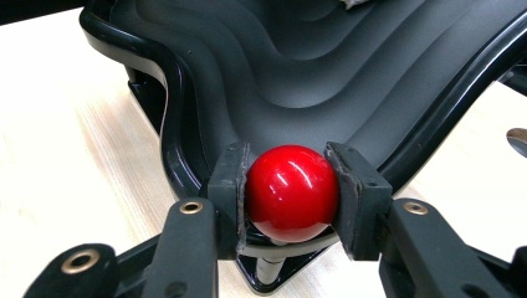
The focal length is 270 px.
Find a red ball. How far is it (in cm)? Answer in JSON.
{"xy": [291, 186], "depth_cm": 8.3}
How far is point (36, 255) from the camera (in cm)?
20.3
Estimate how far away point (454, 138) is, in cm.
29.6
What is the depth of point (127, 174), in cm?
24.8
